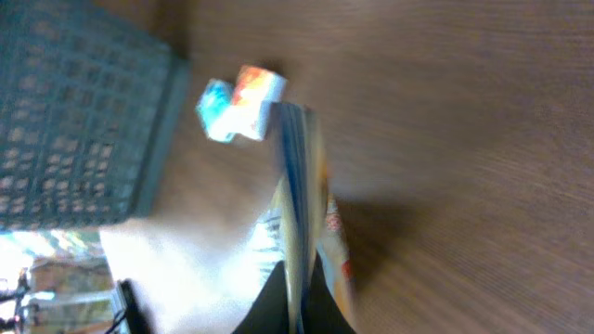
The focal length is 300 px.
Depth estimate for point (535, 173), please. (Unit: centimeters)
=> 16.3 cm.
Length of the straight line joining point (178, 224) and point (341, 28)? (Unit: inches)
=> 14.7 in.
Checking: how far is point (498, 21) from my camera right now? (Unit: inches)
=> 7.5 in.
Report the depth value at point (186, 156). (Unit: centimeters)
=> 50.0 cm.
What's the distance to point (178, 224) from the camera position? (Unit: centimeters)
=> 47.8 cm.
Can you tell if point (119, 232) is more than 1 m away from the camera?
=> No.
